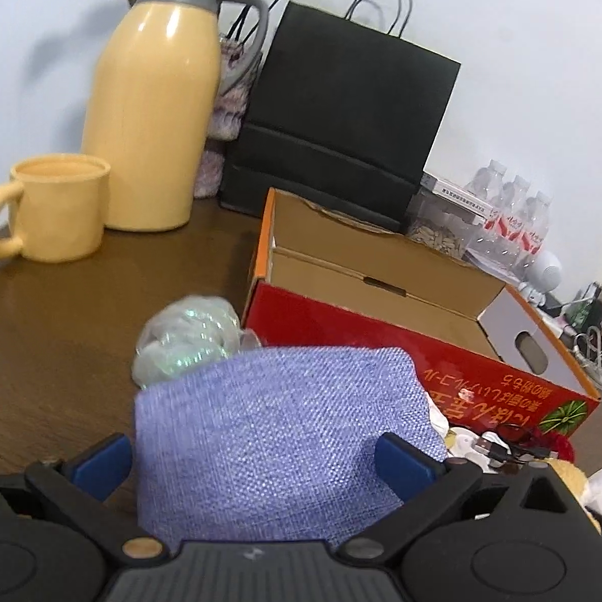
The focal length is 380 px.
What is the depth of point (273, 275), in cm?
37.0
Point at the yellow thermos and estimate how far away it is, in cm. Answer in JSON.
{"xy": [153, 114], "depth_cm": 30.1}
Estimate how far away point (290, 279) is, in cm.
37.5
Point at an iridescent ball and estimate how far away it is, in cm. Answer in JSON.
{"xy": [189, 338], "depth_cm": 18.5}
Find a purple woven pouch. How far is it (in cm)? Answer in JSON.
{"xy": [280, 439], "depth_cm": 14.2}
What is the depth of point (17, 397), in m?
0.179
